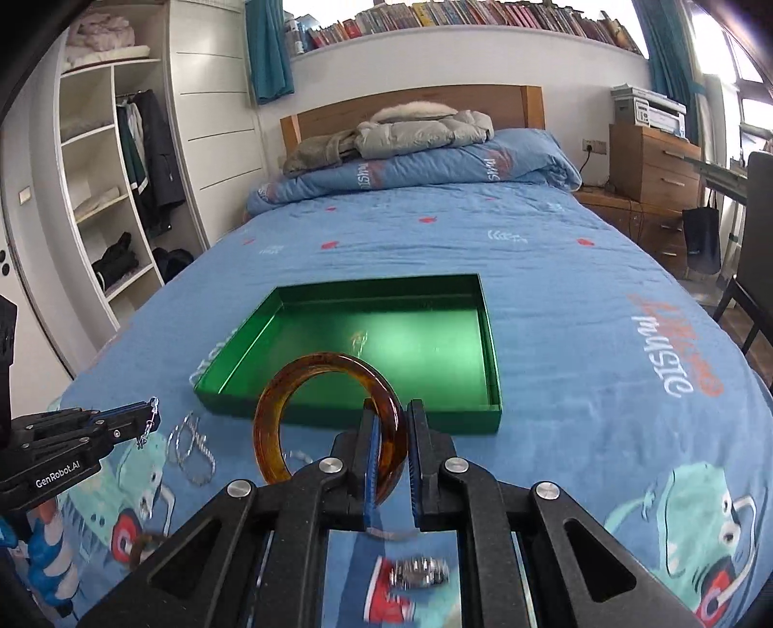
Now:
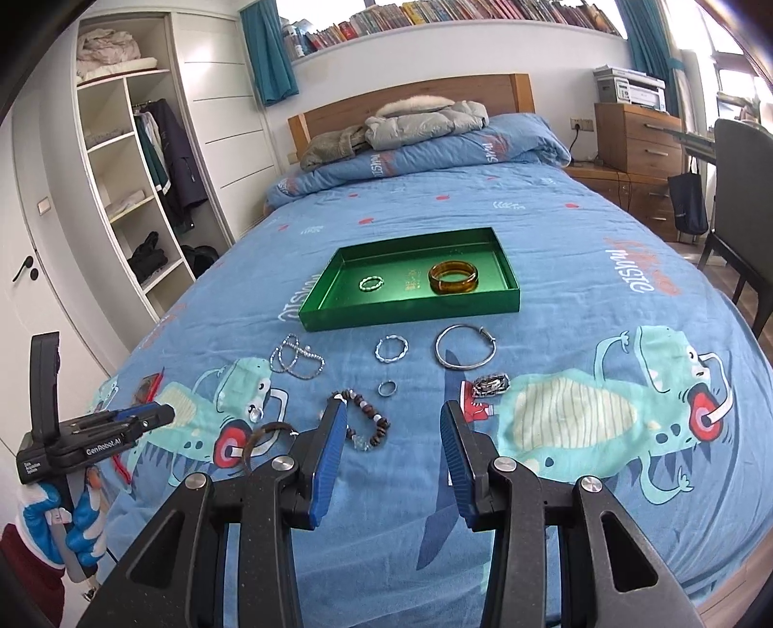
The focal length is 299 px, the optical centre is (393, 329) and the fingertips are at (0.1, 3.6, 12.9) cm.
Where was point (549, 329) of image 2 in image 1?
[539, 472]
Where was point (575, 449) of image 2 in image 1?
out of view
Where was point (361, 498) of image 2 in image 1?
out of view
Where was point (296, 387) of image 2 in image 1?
[184, 492]
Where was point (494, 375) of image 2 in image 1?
[429, 557]
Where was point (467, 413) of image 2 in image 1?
[375, 610]
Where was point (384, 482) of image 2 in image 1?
out of view
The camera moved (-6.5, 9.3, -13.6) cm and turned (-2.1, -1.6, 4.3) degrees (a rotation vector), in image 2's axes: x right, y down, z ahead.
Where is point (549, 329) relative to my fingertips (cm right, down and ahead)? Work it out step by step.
Match in image 1: (539, 472)
Lens distortion: too large to triangulate
Estimated depth ≈ 32.1 cm
Right of the camera ≈ 18.5 cm
Down from the camera ≈ 0.0 cm
From the fingertips = (right, down, depth) − fingertips = (18.5, 0.0, 32.1) − (0.1, 3.6, 12.9) = (18.4, -3.6, 19.2) cm
Between the fingers? no
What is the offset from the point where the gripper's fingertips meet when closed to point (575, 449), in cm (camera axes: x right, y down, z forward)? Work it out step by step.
Match in image 1: out of view, so can't triangulate
Estimated depth ≈ 20.9 cm
Right of the camera ≈ 15.8 cm
Down from the camera ≈ 10.4 cm
From the fingertips = (right, down, depth) − fingertips = (15.8, 10.4, 20.9) − (0.1, 3.6, 12.9) = (15.7, 6.8, 8.0) cm
Between the fingers? no
